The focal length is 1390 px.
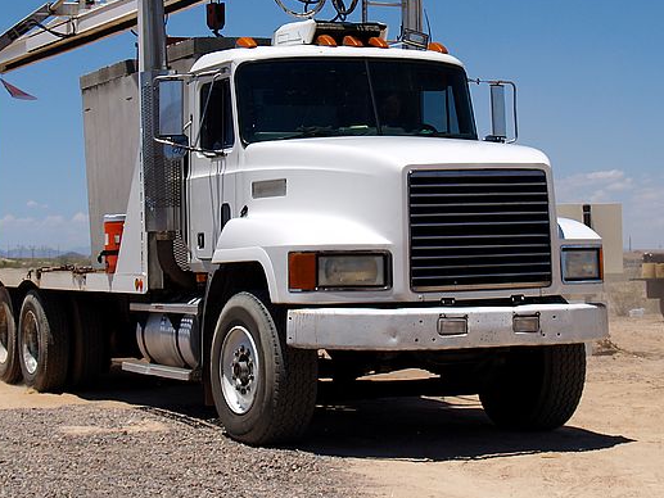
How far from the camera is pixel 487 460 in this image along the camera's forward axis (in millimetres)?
10274

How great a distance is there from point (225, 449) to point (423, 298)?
6.11ft

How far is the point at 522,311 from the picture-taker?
10.3 metres

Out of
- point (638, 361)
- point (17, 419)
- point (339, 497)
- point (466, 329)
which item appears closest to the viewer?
point (339, 497)

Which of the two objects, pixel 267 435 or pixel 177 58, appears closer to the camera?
pixel 267 435

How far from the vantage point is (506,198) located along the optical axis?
1056cm

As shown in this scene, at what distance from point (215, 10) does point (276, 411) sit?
4809 millimetres

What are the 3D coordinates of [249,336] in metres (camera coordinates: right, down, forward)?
(-0.64, 0.68, 10.88)

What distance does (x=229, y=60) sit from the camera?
1183 cm

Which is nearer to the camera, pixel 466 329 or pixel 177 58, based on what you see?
pixel 466 329

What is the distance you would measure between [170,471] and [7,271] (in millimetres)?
8599

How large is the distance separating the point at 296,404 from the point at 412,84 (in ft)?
10.5

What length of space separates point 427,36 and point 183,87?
2.51 m

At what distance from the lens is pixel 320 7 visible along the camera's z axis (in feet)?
44.1

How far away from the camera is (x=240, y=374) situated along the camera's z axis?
11.1 meters

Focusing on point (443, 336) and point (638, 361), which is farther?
point (638, 361)

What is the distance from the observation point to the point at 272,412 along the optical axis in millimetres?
10508

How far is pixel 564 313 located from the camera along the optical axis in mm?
10500

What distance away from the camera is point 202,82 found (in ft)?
39.9

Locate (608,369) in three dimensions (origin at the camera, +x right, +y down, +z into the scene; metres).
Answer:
(3.44, 1.50, 17.29)

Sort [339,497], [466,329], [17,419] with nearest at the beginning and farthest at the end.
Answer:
[339,497], [466,329], [17,419]

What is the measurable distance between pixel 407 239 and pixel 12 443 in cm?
335

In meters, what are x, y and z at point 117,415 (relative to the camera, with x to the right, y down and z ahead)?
(-1.92, 1.49, 12.58)
